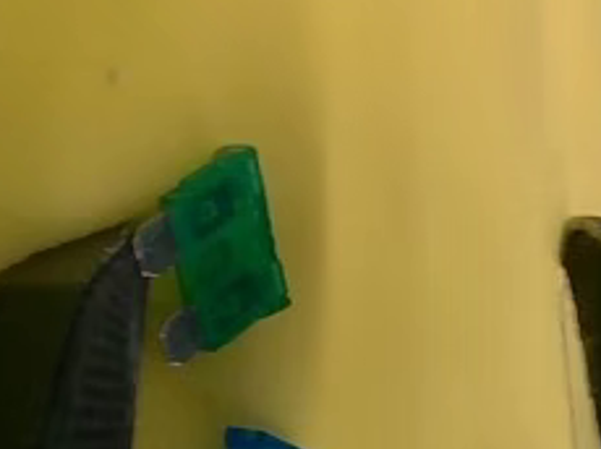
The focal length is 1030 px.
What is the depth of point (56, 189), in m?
0.093
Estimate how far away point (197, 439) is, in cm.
11.1
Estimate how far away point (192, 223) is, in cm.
10.5
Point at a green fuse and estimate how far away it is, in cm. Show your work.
Pixel: (210, 228)
Endpoints: (188, 178), (236, 335)
Size in the image = √((236 − 188)² + (335 − 178)²) = 164 px
Physical size ≈ 1.8 cm
Distance = focal length × physical size / size in the image = 1030 × 1.8 / 164 = 11.3 cm
